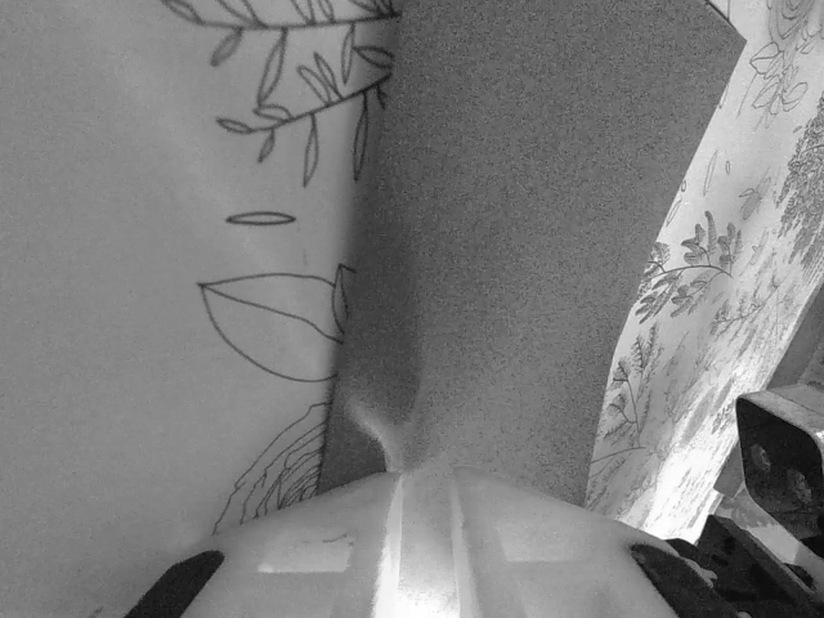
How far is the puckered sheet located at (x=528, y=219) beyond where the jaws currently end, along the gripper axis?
1.5 cm
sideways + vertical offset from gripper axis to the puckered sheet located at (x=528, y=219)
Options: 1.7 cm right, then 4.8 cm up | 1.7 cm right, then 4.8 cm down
1.7 cm right, then 4.8 cm up
